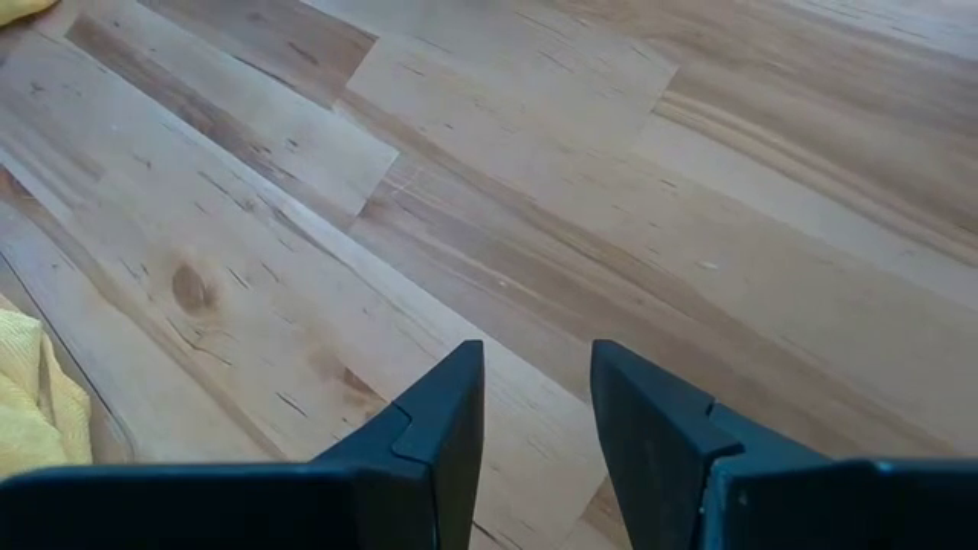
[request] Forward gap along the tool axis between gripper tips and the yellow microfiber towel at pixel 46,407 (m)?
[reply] About 0.102 metres.
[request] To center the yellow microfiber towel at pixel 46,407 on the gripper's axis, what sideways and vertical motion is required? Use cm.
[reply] Left: 22.6 centimetres / down: 8.5 centimetres.
